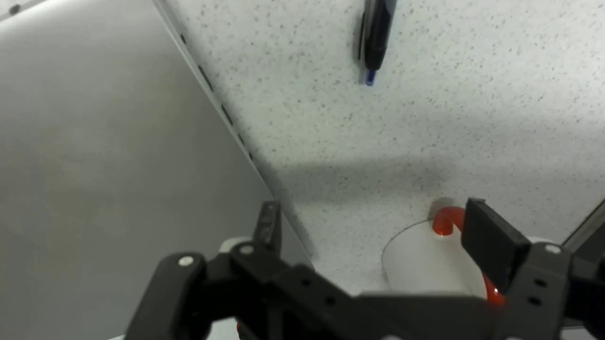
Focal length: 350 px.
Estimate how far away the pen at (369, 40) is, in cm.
18.8
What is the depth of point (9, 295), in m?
0.24
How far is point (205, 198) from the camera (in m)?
0.21
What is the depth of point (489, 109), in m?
0.22
